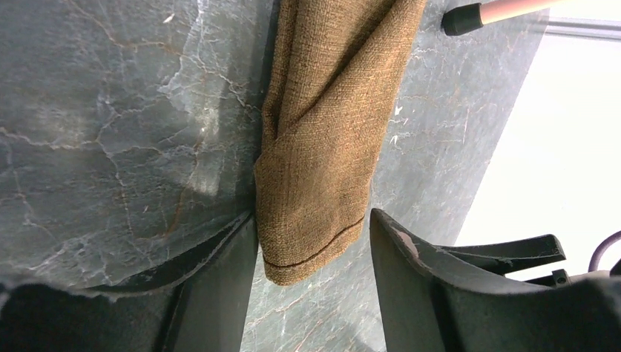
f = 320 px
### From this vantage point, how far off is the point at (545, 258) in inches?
About 9.8 inches

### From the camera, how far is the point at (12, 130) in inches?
About 3.0 inches

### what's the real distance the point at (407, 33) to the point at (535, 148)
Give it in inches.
About 29.3 inches

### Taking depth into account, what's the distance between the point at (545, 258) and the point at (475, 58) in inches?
About 8.6 inches

